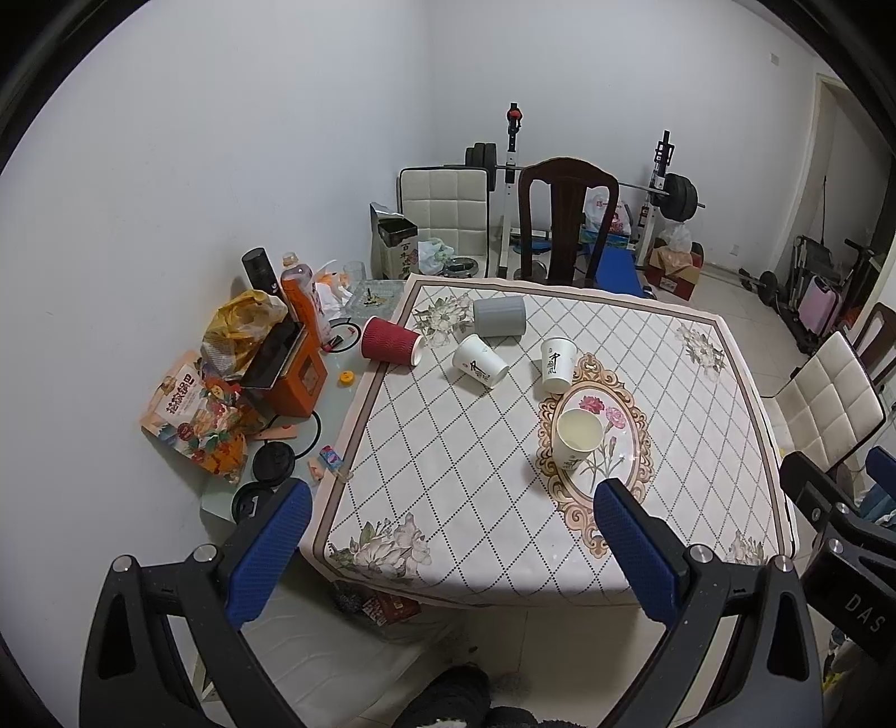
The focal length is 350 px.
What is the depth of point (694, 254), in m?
1.837
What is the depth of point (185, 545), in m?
0.453
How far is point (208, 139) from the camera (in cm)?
39.2
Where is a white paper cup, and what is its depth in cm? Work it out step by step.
Pixel: (474, 357)
Edge pixels: (459, 344), (498, 381)
Size in the image = sqrt((498 - 459)^2 + (381 - 344)^2) = 54 px
True size: about 9.6 cm
Depth = focal length * true size / size in the image = 350 * 9.6 / 54 = 62.2 cm
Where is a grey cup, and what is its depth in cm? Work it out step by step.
Pixel: (502, 314)
Edge pixels: (474, 318), (526, 315)
Size in the image = sqrt((526 - 474)^2 + (318 - 315)^2) = 52 px
True size: about 10.5 cm
Depth = focal length * true size / size in the image = 350 * 10.5 / 52 = 70.7 cm
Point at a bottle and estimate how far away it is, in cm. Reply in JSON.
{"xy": [297, 281], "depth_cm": 60.4}
